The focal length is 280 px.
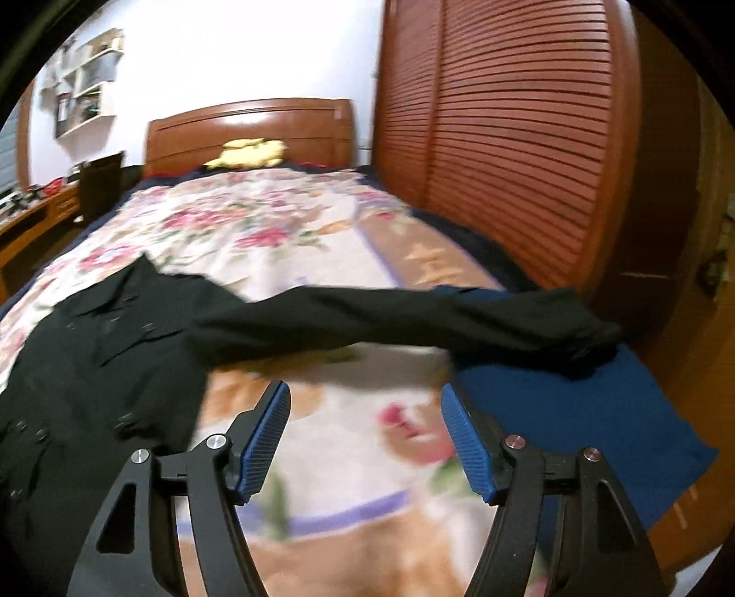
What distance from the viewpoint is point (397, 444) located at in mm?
178

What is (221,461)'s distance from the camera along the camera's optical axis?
0.209 feet

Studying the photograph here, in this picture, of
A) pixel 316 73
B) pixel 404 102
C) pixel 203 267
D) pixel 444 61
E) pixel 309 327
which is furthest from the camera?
pixel 316 73

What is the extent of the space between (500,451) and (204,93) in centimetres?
196.2

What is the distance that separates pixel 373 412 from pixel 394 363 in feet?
0.181

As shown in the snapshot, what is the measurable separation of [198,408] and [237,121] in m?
1.686

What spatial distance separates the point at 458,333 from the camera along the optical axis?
20.9cm

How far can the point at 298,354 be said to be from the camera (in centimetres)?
25.3

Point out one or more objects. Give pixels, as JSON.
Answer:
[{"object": "folded blue cloth", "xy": [574, 413]}]

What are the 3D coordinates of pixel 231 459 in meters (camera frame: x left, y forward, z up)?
(0.036, 0.065, -0.043)

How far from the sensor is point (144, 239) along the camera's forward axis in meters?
0.583

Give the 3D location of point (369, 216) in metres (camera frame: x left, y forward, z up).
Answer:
(-0.011, 0.584, 0.174)

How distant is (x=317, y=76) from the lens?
1.322 meters

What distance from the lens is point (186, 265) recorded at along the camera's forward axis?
1.442 feet

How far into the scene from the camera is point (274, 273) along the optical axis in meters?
0.404

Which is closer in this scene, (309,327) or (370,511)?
(370,511)

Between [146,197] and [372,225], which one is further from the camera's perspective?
[146,197]
